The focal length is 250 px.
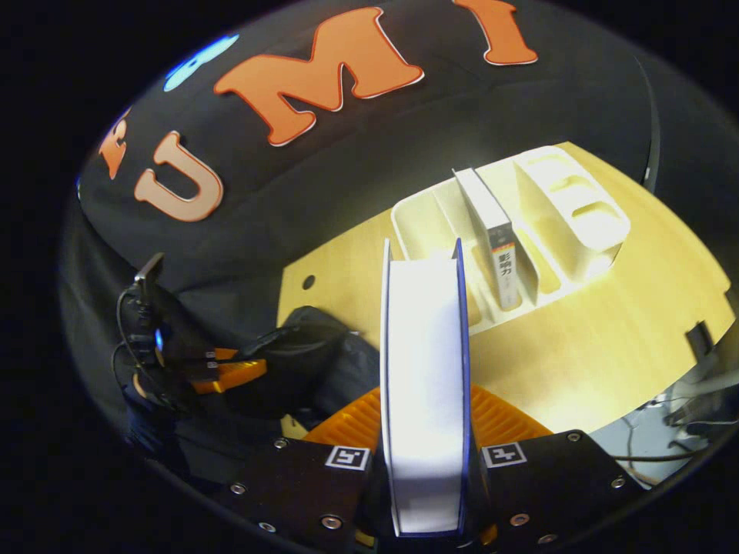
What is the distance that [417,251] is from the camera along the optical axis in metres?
0.456

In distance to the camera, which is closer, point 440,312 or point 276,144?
point 440,312

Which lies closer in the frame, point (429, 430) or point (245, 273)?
point (429, 430)

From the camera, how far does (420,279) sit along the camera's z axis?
0.118 meters

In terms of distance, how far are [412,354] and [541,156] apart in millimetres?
429

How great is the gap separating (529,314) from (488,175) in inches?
11.22

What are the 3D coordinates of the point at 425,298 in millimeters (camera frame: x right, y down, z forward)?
(26, 11, 114)

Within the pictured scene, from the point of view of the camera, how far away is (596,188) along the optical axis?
0.233m

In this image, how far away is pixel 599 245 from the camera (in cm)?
21.5

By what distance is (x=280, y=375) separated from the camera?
0.359 meters

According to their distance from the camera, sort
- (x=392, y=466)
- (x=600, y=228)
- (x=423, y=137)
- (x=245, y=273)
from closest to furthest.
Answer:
(x=392, y=466) → (x=600, y=228) → (x=423, y=137) → (x=245, y=273)

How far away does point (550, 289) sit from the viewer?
1.131ft

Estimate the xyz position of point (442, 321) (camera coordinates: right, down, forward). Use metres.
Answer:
(0.033, 0.023, 0.107)

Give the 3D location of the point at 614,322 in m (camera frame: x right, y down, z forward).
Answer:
(0.385, 0.082, 0.241)

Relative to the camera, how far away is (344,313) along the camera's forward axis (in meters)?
0.608

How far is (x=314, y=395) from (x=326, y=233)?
21.36 inches

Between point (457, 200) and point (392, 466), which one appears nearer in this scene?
point (392, 466)

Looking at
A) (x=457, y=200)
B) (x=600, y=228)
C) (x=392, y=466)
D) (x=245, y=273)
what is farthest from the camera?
(x=245, y=273)

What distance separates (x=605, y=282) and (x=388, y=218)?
0.594 metres

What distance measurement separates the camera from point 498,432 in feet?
0.239

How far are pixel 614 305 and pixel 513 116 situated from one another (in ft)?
1.743

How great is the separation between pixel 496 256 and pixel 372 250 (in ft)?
1.444

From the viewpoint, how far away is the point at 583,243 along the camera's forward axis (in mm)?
230
